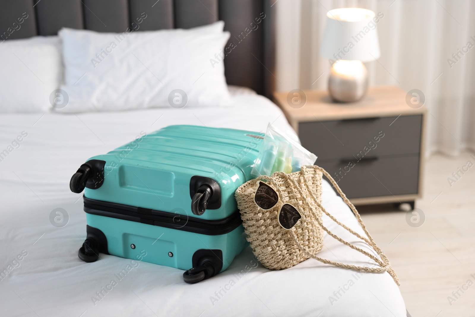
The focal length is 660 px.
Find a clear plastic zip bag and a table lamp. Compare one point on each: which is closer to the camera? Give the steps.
Clear plastic zip bag: at (280, 154), depth ~ 158.0 cm
Table lamp: at (349, 51), depth ~ 266.2 cm
Depths: 158.0 < 266.2
Answer: clear plastic zip bag
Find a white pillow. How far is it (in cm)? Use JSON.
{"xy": [144, 69], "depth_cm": 267.2}
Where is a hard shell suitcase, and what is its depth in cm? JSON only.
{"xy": [169, 198], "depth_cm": 151.3}
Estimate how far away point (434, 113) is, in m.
3.58
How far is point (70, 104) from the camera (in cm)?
262.2
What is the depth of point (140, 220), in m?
1.55
